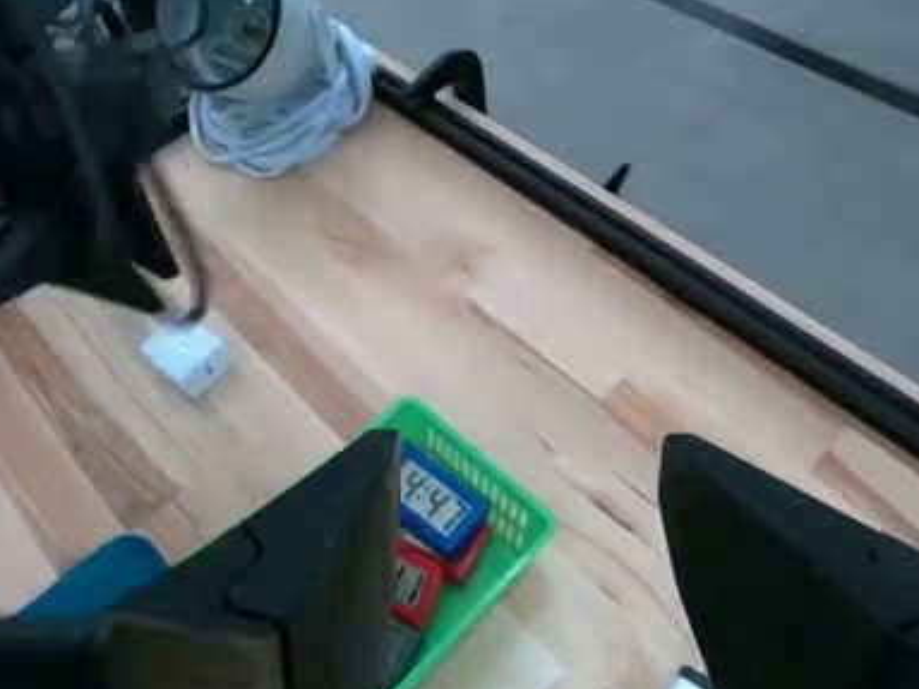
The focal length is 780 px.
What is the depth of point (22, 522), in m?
0.477
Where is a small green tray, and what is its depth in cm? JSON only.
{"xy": [519, 517], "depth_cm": 40.7}
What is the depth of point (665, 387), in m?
0.493
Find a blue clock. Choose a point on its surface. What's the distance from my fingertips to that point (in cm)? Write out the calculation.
Where the fingertips would meet: pixel (536, 465), depth ≈ 10.9 cm
Blue clock: pixel (445, 510), depth ≈ 42.4 cm
Forward = object depth - fingertip depth = 42.4 - 10.9 = 31.5 cm
Right of the fingertips ≈ -1.9 cm
Down from the fingertips ≈ 7.8 cm
Total distance = √(forward² + right² + down²) = √(31.5² + (-1.9)² + 7.8²) = 32.5 cm
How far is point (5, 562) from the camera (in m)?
0.462
